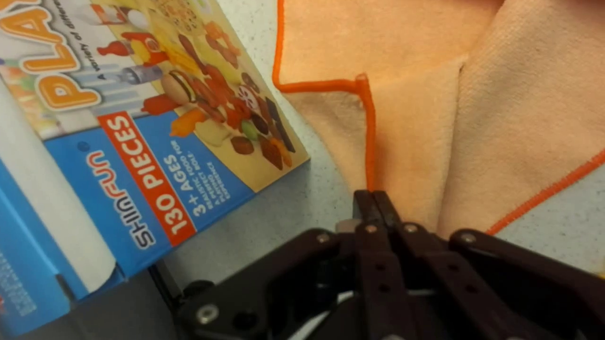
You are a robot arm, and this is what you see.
Find the cloth and give the pixel.

(x=416, y=123)

What distance is there between point (x=273, y=40) and point (x=163, y=40) (inches)? Number only.

3.1

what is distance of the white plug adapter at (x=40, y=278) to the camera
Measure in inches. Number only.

White plug adapter not visible.

